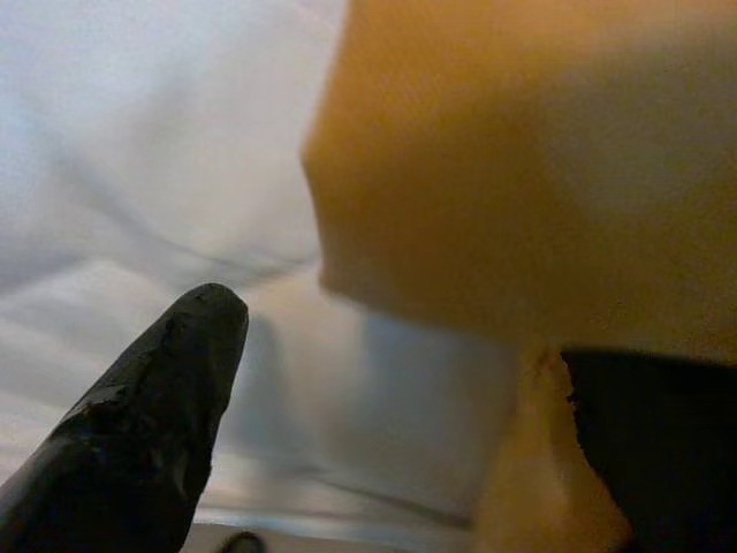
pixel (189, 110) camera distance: 11.1 cm
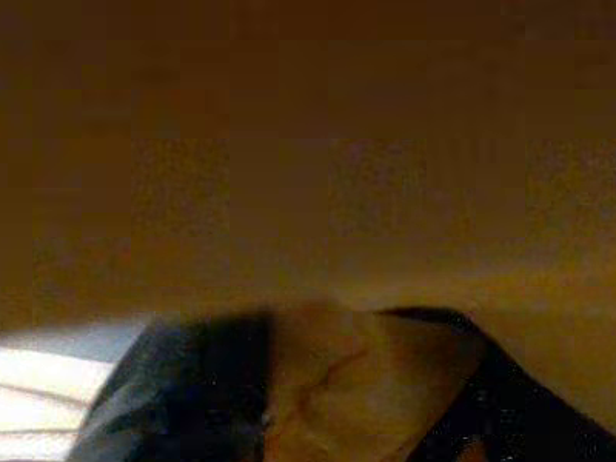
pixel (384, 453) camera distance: 9.2 cm
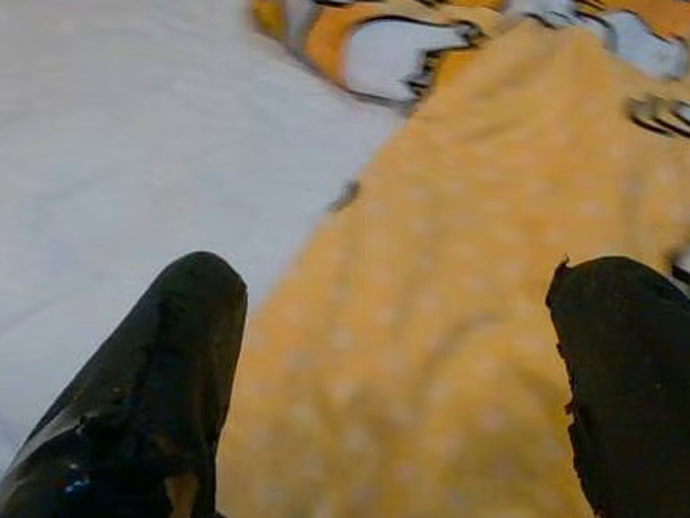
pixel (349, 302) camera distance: 34.7 cm
